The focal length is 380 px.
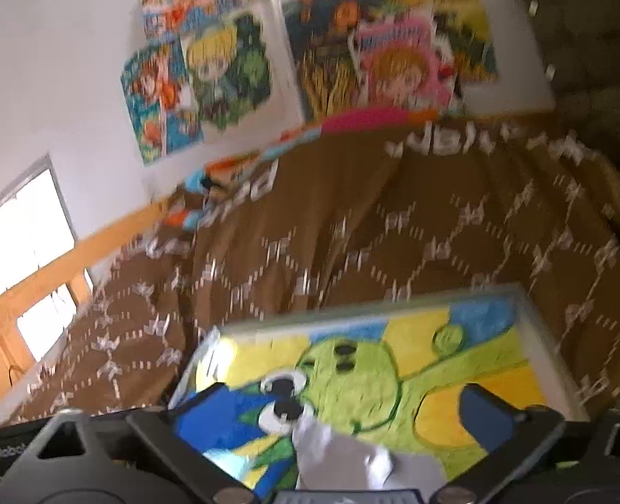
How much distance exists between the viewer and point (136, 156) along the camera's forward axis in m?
1.18

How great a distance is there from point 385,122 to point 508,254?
334mm

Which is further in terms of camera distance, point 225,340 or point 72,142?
point 72,142

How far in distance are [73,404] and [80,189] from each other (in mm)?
1224

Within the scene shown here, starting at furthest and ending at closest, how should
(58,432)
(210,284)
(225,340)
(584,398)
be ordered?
(210,284) → (225,340) → (584,398) → (58,432)

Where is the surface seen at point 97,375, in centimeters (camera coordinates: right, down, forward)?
(-25.2, 13.5, 37.7)

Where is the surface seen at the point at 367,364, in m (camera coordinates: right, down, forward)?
(0.058, 0.114, 0.369)

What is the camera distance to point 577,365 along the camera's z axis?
25.3 cm

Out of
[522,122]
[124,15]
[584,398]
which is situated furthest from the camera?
[124,15]

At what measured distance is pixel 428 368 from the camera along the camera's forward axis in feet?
1.12

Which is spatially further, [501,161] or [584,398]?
[501,161]

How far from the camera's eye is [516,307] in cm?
34.7

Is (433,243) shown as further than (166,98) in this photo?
No

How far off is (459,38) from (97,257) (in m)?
1.01

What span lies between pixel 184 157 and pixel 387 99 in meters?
0.64

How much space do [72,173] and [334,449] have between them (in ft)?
4.81

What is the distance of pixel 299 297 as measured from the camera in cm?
46.4

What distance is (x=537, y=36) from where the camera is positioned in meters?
0.57

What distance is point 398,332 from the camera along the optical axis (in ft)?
1.28

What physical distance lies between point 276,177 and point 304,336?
11.52 inches

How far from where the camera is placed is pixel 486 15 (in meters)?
0.78

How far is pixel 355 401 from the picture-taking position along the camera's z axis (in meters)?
0.33

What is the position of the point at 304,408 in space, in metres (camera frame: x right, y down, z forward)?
(-0.007, 0.149, 0.341)
